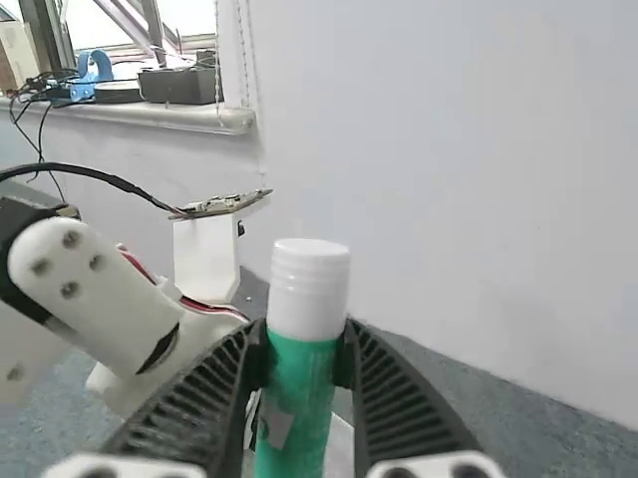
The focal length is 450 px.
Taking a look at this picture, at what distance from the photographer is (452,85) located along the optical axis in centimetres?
43.1

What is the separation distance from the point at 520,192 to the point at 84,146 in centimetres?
93.6

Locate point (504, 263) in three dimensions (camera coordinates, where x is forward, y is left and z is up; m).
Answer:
(0.460, -0.179, -0.025)

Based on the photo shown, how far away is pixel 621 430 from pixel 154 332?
0.455 meters

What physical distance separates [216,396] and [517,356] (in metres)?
0.464

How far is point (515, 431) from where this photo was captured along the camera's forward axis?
432mm

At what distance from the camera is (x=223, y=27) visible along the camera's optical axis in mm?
607

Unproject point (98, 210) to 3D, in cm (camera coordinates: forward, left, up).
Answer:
(106.2, 54.4, 6.7)

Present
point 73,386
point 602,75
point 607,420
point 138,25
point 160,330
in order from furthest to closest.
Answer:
point 138,25 > point 73,386 > point 607,420 > point 602,75 > point 160,330

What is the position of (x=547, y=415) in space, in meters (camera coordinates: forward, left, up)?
(0.447, -0.216, -0.175)

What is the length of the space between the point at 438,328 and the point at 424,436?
48.0 cm

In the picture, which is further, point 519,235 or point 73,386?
point 73,386

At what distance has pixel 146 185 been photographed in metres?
0.884

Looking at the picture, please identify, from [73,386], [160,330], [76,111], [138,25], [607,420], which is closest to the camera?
[160,330]

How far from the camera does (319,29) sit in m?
0.511

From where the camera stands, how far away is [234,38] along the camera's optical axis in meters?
0.601

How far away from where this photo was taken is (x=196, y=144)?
733 mm

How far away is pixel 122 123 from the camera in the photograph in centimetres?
85.6

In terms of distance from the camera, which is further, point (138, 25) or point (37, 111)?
point (138, 25)

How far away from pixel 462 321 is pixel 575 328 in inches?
4.67

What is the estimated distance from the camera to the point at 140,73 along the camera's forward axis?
77.1cm

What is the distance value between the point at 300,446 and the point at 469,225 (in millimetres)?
390

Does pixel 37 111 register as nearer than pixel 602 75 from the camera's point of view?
No
